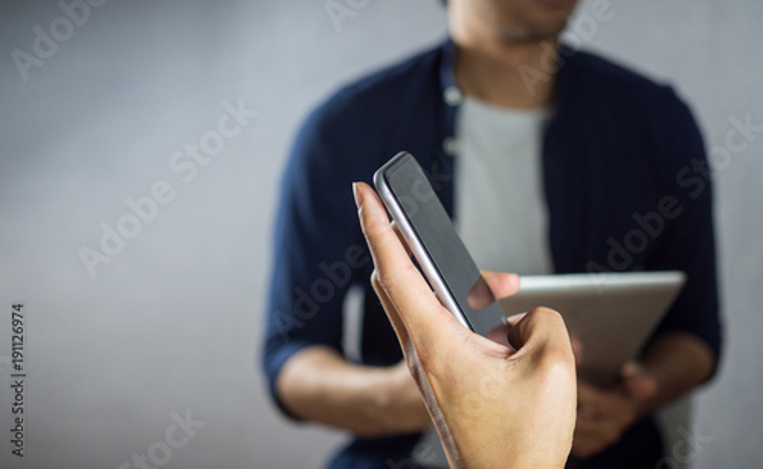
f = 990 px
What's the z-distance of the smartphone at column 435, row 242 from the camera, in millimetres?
~639 millimetres.
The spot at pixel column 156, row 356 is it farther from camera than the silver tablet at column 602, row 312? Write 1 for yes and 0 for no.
1
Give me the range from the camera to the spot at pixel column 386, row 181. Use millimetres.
~631 millimetres.
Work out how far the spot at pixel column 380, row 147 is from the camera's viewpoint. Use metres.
~1.153 metres.
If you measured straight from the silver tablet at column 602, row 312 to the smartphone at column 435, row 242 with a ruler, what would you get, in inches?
~13.4 inches.
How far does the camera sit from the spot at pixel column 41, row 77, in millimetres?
~1187 millimetres.
